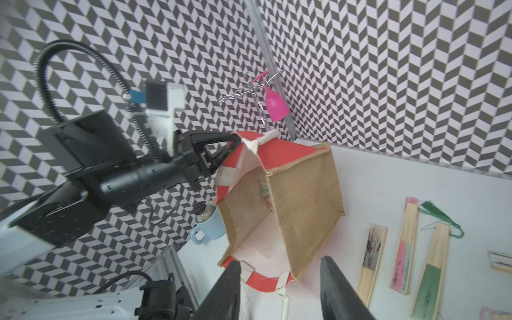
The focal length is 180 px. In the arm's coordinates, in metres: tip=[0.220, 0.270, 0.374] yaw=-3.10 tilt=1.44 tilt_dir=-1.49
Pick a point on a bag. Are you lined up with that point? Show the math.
Bag: pixel (297, 168)
Going straight down, the gripper lands: below the picture
Error right in the picture ≈ 0.031 m
Error up in the picture ≈ 0.199 m
Picture right, in the arm's axes = (cos(yaw), sin(yaw)) = (cos(-3.10), sin(-3.10)) = (-0.999, -0.042)
Picture up, in the arm's axes = (-sin(yaw), cos(yaw)) = (0.042, -0.999)
Move = error right * picture right + error up * picture up = 0.031 * (-0.999, -0.042) + 0.199 * (0.042, -0.999) = (-0.023, -0.200) m
New position = tip + move = (0.220, 0.270) + (-0.023, -0.200) = (0.197, 0.070) m
Distance to move = sqrt((-0.023)^2 + (-0.200)^2) = 0.201 m
Lined up (within 0.02 m)? 0.201 >= 0.02, so no
